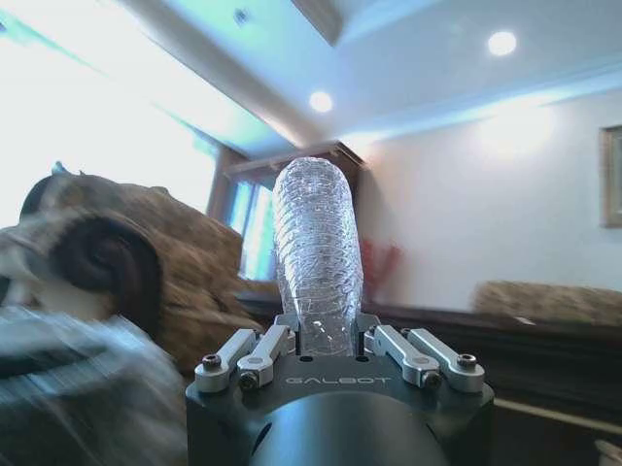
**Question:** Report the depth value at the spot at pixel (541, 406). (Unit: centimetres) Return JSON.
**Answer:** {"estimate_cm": 45.9}

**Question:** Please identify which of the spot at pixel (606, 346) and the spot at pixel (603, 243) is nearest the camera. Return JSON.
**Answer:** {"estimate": "spot at pixel (606, 346)"}

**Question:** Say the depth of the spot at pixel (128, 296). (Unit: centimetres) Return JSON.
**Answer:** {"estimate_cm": 104.3}

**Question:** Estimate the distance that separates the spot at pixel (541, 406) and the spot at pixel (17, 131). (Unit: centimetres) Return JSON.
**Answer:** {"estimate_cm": 376.1}

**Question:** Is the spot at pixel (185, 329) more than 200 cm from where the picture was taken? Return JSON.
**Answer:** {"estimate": false}

